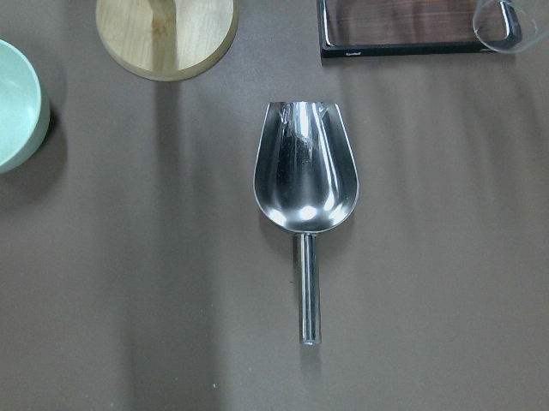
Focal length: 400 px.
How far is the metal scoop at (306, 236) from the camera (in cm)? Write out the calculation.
Physical size ≈ 23.1 cm
Edge pixels: (306, 102), (306, 343)
Apparent size = 343 - 102 = 241 px
Distance from the camera = focal length * physical size / apparent size = 400 * 23.1 / 241 = 38.3 cm
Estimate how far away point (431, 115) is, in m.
0.42
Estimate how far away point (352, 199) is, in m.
0.36
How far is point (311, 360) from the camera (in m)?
0.38
